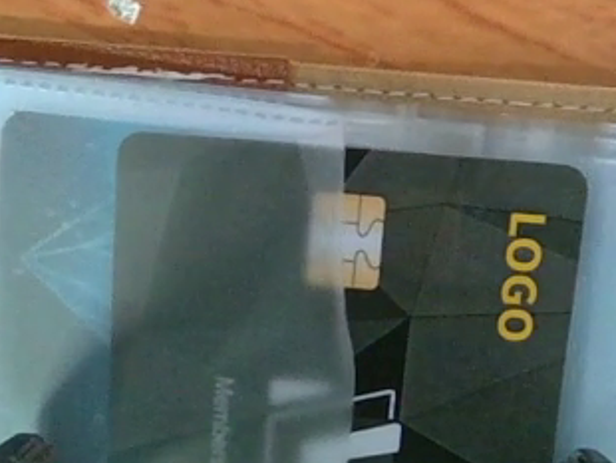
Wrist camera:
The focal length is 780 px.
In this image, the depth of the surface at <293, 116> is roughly 88 millimeters.
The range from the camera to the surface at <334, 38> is 97 millimeters.
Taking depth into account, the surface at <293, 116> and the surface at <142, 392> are 38 millimeters apart.
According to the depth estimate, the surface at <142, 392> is 94 millimeters from the camera.
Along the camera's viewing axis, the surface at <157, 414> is 94 millimeters out.
